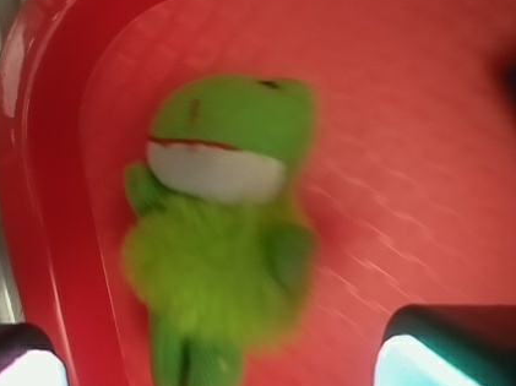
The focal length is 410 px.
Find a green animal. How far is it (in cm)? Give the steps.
Pixel: (223, 246)
Edge pixels: (123, 252), (311, 253)
Size in pixels = sqrt((311 - 123)^2 + (253 - 252)^2) = 188 px
True size ≈ 4.1 cm
Distance = focal length * true size / size in pixels = 410 * 4.1 / 188 = 8.9 cm
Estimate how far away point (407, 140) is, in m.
0.113
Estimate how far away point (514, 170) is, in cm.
11.4
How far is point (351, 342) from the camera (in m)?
0.119
